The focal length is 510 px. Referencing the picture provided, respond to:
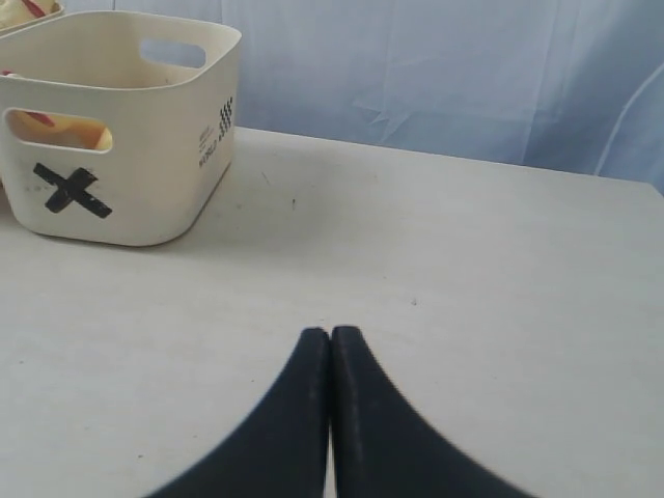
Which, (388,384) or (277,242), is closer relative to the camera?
(388,384)

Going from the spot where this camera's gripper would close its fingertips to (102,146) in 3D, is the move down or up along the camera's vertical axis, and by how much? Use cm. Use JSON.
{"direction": "up", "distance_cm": 9.5}

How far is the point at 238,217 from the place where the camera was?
0.499 m

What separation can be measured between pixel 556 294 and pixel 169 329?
0.319m

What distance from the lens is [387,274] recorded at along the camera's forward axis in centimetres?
44.3

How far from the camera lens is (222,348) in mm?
354

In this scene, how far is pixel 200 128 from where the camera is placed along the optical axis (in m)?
0.435

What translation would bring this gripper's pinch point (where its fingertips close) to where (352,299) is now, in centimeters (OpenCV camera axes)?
(1.8, 2.6, 29.1)

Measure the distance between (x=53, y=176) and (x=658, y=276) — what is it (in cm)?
53.4

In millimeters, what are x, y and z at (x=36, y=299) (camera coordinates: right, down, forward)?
(-214, 53, 377)

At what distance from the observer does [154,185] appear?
0.406 metres

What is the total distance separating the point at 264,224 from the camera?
493 millimetres

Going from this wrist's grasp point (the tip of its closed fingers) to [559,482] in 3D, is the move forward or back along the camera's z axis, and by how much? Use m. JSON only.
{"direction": "forward", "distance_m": 0.174}

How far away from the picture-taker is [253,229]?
482 millimetres

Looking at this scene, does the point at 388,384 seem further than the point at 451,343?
No

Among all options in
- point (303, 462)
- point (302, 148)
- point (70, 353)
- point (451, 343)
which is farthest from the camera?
point (302, 148)

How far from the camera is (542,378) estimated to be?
0.360 metres

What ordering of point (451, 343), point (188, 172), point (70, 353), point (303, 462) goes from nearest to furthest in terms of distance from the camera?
point (303, 462) < point (70, 353) < point (451, 343) < point (188, 172)

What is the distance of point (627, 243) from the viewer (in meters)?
0.529

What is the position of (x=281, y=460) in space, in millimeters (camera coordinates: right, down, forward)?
(-6, 30, 67)

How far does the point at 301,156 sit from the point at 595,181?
0.374 m

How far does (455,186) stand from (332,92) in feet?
0.896

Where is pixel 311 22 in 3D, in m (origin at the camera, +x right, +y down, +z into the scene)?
(-0.027, -0.289, 0.725)

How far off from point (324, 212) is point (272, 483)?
1.523 ft

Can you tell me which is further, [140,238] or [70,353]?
[140,238]

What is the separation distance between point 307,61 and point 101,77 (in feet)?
0.988

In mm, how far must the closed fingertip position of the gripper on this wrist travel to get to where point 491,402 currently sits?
256
